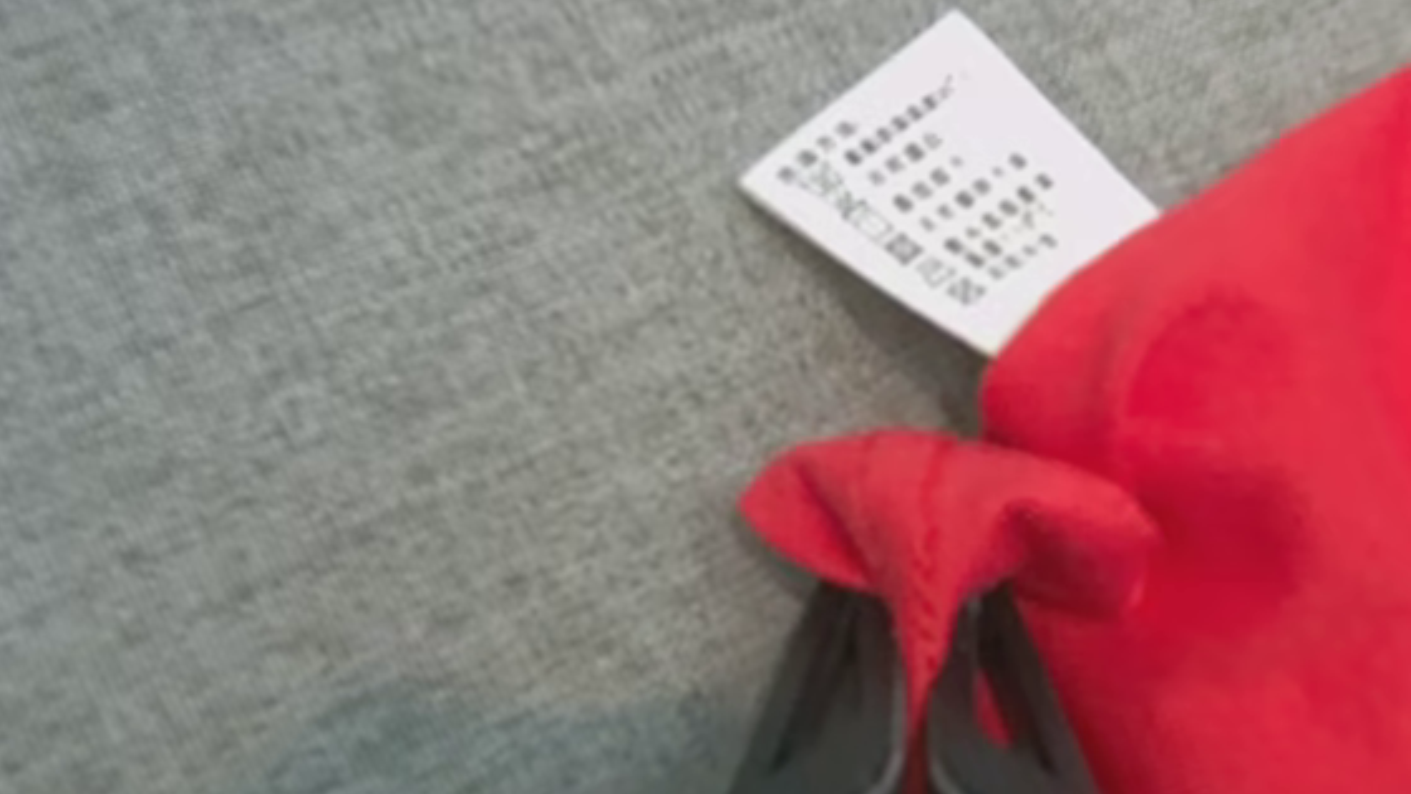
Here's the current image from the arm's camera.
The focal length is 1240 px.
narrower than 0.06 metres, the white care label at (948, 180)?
Yes
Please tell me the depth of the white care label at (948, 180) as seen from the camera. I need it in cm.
About 10.3 centimetres.
